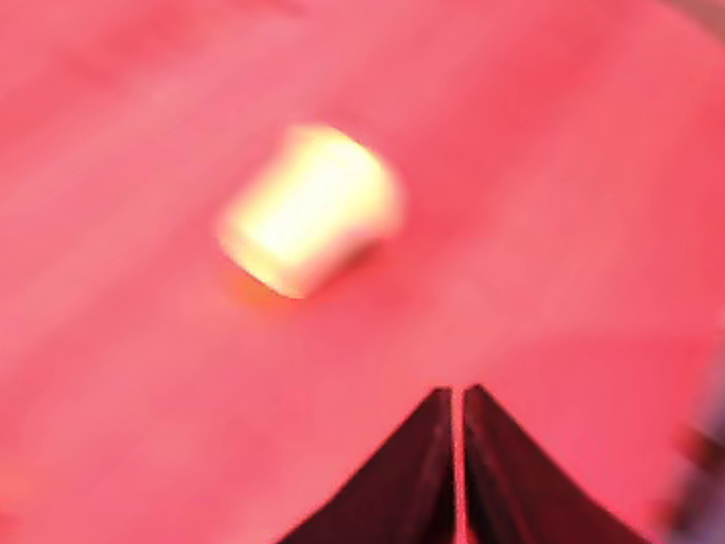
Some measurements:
pixel (616, 484) depth (from camera):
24cm
pixel (616, 484)–pixel (427, 126) distance:
15cm
pixel (435, 39) depth (from camera):
38cm
nearer to lens (pixel (427, 325) / pixel (427, 126)):
pixel (427, 325)
pixel (7, 542) z distance from camera:
22cm
d(pixel (591, 262), pixel (435, 39)):
13cm
pixel (591, 262) z distance from camera:
30cm
range to pixel (671, 425):
26cm
